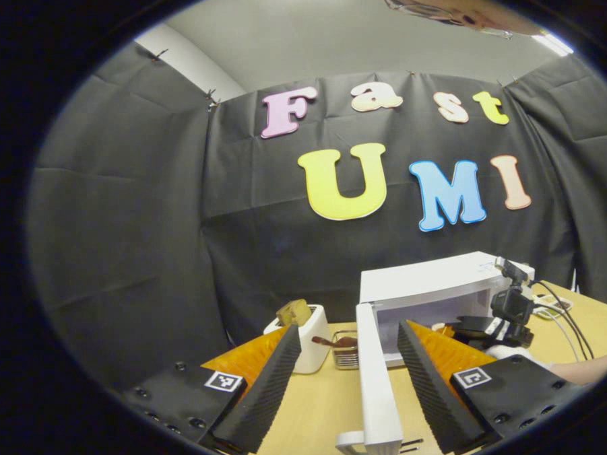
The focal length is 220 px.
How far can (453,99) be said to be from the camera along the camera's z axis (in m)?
0.784

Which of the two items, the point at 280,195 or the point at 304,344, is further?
the point at 280,195

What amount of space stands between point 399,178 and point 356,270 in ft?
1.500

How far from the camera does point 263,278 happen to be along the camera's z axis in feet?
2.853

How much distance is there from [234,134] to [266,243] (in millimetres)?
676

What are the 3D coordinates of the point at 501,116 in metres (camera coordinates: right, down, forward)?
(1.109, -0.775, 0.684)

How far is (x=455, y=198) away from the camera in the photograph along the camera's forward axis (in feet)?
2.355

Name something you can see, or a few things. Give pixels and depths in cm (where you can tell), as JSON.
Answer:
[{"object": "small glass container", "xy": [345, 352]}, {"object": "white microwave", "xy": [426, 283], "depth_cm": 43.3}, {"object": "white toaster", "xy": [308, 346], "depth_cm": 47.6}]

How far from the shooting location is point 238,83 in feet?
7.405

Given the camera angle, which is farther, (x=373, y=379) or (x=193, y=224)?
(x=193, y=224)

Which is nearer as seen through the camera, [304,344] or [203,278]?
[304,344]

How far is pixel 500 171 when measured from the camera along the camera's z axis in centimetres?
66.6

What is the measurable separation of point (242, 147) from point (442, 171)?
0.937 meters

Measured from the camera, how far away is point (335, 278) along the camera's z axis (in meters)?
0.813

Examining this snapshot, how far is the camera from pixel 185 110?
2.857ft

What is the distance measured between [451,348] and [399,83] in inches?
53.84

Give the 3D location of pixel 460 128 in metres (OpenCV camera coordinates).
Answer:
(0.746, -0.575, 0.750)

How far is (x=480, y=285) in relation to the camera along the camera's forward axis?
1.113ft
